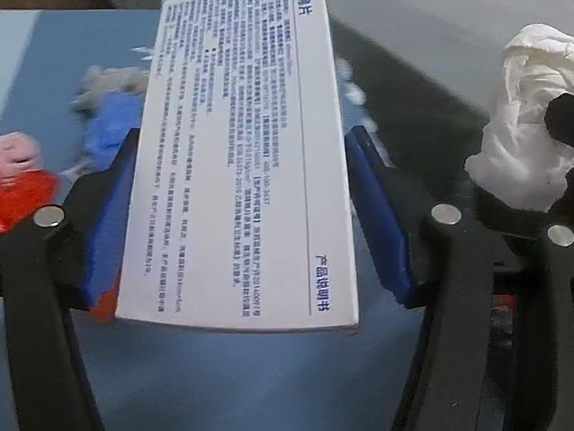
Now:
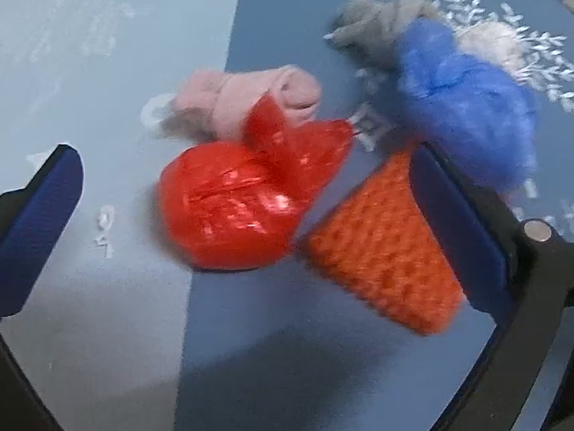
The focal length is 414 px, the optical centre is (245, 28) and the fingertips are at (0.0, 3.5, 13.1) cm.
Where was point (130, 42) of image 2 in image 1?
out of view
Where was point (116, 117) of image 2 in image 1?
out of view
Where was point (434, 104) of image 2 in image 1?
[104, 159]
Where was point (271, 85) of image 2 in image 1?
out of view
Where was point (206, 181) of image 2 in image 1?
out of view
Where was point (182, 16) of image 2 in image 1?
out of view
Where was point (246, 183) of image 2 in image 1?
out of view
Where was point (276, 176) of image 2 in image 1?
out of view
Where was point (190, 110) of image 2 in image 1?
out of view
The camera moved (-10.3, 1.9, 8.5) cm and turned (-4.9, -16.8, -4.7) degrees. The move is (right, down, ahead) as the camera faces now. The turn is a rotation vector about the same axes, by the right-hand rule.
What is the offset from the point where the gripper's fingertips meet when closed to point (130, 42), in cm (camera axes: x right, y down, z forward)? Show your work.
In image 1: out of view, so can't triangulate
Depth ~ 26.3 cm
Right of the camera ~ -7.5 cm
Down from the camera ~ 0.9 cm
From the fingertips = (right, down, depth) - fingertips = (-7.5, 0.9, 26.3) - (0.0, 3.5, 13.1) = (-7.5, -2.6, 13.2) cm
Between the fingers? no
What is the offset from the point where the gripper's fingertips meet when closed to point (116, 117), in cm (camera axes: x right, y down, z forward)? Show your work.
In image 1: out of view, so can't triangulate
Depth ~ 21.2 cm
Right of the camera ~ -7.0 cm
Down from the camera ~ 4.8 cm
From the fingertips = (right, down, depth) - fingertips = (-7.0, 4.8, 21.2) - (0.0, 3.5, 13.1) = (-7.0, 1.3, 8.1) cm
Between the fingers? no
